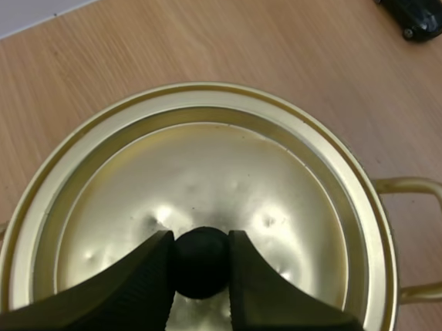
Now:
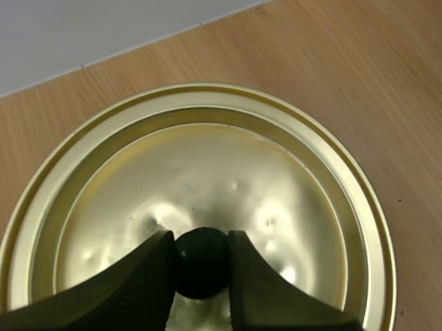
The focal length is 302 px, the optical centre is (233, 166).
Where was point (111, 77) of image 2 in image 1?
[93, 29]
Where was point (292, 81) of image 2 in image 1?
[325, 28]
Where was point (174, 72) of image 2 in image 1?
[173, 21]
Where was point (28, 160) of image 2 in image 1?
out of view
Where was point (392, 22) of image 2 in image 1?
out of view
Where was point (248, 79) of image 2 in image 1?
[268, 28]
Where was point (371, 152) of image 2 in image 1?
[428, 119]
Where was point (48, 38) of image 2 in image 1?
out of view
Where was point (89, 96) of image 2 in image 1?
[66, 54]
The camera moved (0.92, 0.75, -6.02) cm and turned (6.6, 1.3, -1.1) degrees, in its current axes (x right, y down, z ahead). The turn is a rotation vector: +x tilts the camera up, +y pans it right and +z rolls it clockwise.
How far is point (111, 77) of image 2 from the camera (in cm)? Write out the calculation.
Match in image 1: (93, 29)
Lens distortion: small
With the camera's turn undone = (93, 29) rotated by (-6.6, -1.3, 1.1) degrees = (93, 65)
Shift in x = 93 − 111 = -18 px
Pixels from centre = 93 − 233 = -140 px
Depth = (focal length × move right − pixels from centre × move ahead) ÷ shift = (302 × 0.92 − (-140) × (-6.02)) ÷ (-18) = (277.84 − 842.8) ÷ (-18) = -564.96 ÷ (-18) = 31.4 cm
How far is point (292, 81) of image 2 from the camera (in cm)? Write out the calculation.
Match in image 1: (325, 28)
Lens distortion: small
With the camera's turn undone = (325, 28) rotated by (-6.6, -1.3, 1.1) degrees = (316, 70)
Shift in x = 316 − 292 = 24 px
Pixels from centre = 316 − 233 = 83 px
Depth = (focal length × move right − pixels from centre × move ahead) ÷ shift = (302 × 0.92 − 83 × (-6.02)) ÷ 24 = (277.84 − (-499.66)) ÷ 24 = 777.5 ÷ 24 = 32.4 cm
